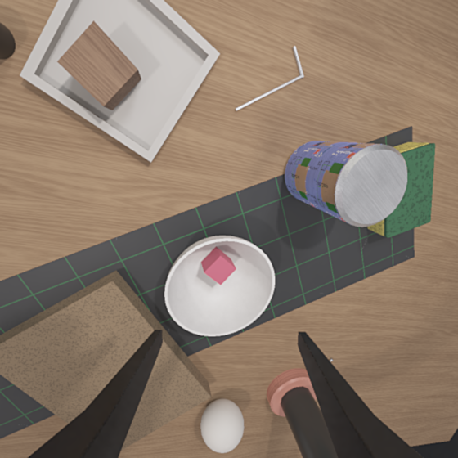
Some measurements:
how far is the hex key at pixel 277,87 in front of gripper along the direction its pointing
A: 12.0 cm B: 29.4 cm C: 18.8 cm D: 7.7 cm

C

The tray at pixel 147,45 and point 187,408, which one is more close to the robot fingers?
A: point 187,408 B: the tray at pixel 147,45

B

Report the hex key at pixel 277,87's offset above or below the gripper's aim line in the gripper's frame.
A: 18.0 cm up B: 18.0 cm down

A

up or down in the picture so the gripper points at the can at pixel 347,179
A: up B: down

A

